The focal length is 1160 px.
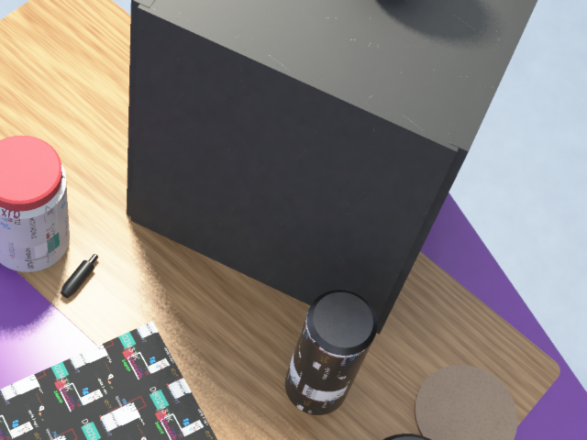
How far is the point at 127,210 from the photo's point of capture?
1.016 meters

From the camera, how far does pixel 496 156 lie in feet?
6.862

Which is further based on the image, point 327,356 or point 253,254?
point 253,254

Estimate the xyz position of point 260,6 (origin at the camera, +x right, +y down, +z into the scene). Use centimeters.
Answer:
(-2.2, -14.5, 78.7)

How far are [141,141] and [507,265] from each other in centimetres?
118.7

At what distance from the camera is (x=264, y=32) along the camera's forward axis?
776mm

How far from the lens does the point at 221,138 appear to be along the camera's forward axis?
85.5cm

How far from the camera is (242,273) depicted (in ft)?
3.313

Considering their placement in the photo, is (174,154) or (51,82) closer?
(174,154)

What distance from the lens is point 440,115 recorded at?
2.499 ft

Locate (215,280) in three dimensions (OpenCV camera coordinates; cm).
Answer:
(-6.7, 5.2, 100.3)

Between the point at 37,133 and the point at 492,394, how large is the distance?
0.468m

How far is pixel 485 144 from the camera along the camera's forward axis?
210.2cm

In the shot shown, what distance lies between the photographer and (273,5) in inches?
31.07

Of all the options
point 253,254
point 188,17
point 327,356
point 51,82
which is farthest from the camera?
point 51,82

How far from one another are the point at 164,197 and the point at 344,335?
0.696ft

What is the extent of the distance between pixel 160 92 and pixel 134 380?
0.244 meters
